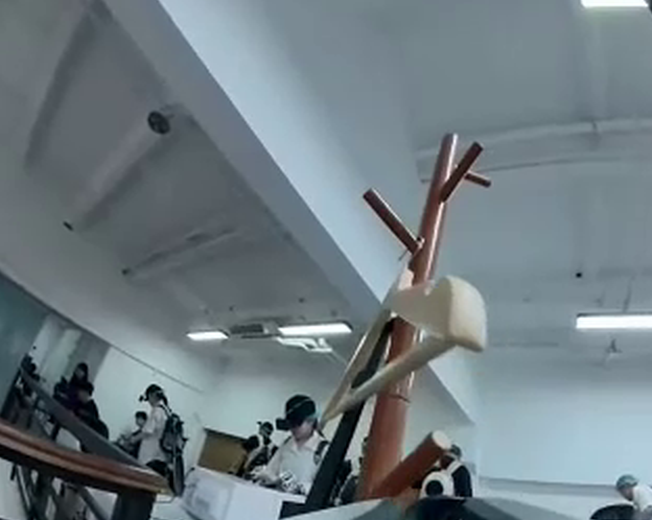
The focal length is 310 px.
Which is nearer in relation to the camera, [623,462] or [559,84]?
[559,84]

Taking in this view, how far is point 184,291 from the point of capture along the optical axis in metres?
5.480

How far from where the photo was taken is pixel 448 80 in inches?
78.62

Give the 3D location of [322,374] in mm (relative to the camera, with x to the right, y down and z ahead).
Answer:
(-110, 1857, 5030)

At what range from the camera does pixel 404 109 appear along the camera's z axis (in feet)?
7.419

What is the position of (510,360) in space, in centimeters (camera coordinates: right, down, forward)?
(240.9, 125.4, 351.0)

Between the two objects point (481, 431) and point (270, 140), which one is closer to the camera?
point (270, 140)

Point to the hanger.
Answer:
[437,318]

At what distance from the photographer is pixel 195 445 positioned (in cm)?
574.1

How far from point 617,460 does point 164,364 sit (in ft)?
24.076

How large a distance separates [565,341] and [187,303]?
6133 millimetres

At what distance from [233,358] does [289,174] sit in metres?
6.039

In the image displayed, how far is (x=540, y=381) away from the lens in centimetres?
310.8

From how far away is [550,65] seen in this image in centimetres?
161.1

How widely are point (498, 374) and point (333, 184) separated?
3404 millimetres

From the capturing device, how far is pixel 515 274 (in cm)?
284.3

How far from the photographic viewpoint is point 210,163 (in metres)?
3.278

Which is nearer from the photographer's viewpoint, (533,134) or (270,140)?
(270,140)
